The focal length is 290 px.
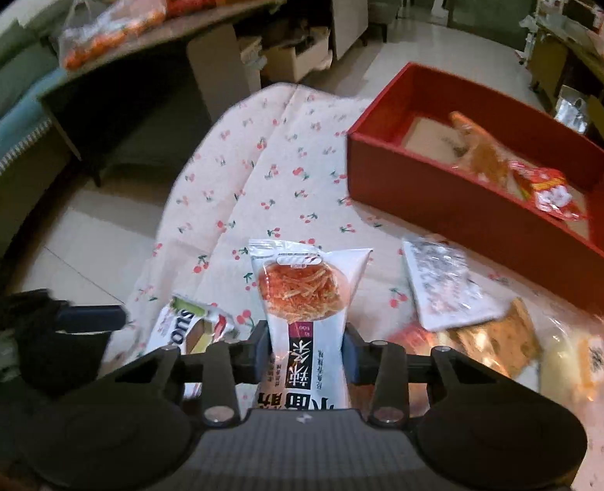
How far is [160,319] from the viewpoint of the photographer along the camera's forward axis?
0.191 meters

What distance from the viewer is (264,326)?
0.129 m

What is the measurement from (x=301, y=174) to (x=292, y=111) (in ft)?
0.379

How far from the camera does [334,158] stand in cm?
28.4

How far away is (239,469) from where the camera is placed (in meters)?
0.038

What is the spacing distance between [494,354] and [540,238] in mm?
88

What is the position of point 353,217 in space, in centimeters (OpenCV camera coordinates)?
(4.3, -2.3, 24.1)

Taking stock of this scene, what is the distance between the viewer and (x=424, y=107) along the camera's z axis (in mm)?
305

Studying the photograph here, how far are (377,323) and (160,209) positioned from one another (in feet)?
2.126

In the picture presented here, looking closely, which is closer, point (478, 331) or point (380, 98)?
point (478, 331)

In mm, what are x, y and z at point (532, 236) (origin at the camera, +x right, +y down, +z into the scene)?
(162, -9, 156)

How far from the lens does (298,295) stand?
0.138m

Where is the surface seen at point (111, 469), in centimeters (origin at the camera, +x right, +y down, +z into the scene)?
(-3.4, 3.9, 3.1)

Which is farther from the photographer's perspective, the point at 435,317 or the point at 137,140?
the point at 137,140

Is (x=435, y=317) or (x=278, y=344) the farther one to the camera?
(x=435, y=317)

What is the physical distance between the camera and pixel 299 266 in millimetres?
144

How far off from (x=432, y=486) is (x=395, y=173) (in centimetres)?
19.6

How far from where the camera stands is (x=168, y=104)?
1.328ft

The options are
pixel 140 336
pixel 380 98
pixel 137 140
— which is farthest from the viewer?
pixel 137 140

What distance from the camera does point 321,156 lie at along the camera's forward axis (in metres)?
0.287

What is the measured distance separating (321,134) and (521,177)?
8.91 inches

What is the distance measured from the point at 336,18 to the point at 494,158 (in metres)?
0.848

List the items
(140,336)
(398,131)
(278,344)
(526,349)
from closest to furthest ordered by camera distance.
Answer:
(278,344) → (526,349) → (140,336) → (398,131)
